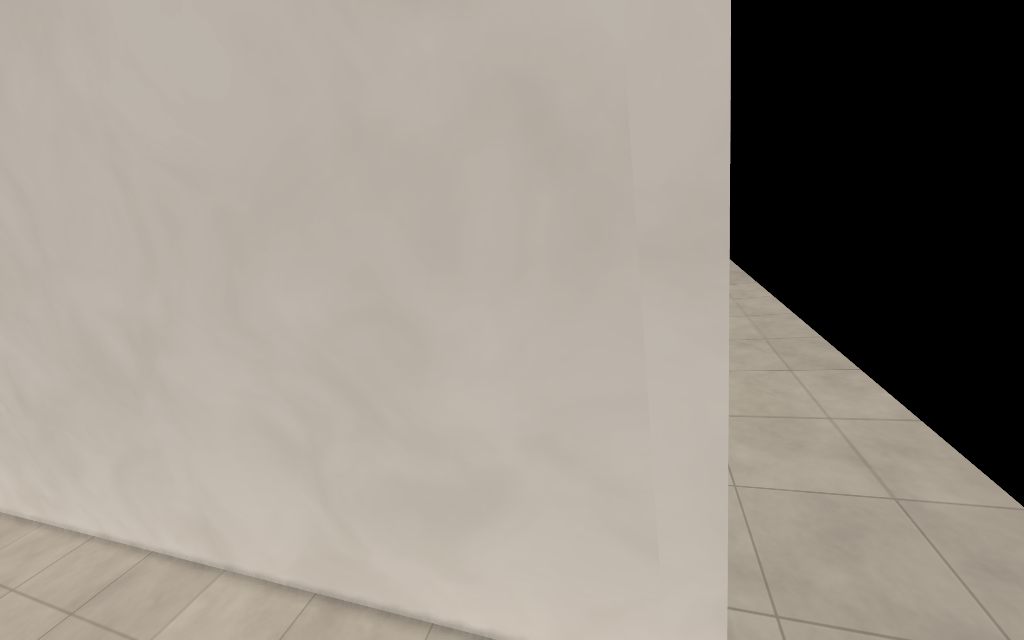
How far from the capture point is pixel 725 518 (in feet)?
2.150

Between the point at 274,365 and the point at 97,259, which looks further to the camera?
the point at 97,259

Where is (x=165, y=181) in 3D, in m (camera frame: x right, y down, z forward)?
(-0.750, -0.300, 0.792)

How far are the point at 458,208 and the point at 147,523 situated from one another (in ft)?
6.143

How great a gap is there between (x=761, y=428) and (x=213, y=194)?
203.6 cm

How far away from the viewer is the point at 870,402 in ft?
5.349

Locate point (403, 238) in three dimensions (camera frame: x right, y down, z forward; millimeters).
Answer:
(-196, -147, 661)

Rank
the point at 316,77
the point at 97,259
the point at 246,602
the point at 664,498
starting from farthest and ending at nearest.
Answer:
the point at 246,602
the point at 97,259
the point at 664,498
the point at 316,77

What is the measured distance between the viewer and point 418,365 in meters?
0.751

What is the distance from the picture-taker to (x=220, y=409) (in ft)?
3.356

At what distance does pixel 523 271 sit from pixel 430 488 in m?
0.584

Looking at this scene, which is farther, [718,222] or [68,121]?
[68,121]

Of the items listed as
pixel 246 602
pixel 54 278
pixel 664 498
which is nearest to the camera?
pixel 664 498

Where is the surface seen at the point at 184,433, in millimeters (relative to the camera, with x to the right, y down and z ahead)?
(-1008, 349, 1126)

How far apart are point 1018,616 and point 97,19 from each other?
235.1cm

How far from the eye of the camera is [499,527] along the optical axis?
2.760 feet

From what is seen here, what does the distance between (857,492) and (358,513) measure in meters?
1.589

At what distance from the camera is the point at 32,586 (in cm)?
145.9

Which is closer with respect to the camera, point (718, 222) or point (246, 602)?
point (718, 222)

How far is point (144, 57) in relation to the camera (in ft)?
2.293

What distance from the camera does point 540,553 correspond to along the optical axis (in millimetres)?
829

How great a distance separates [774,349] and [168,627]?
3.017 m

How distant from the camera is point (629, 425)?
0.650 meters
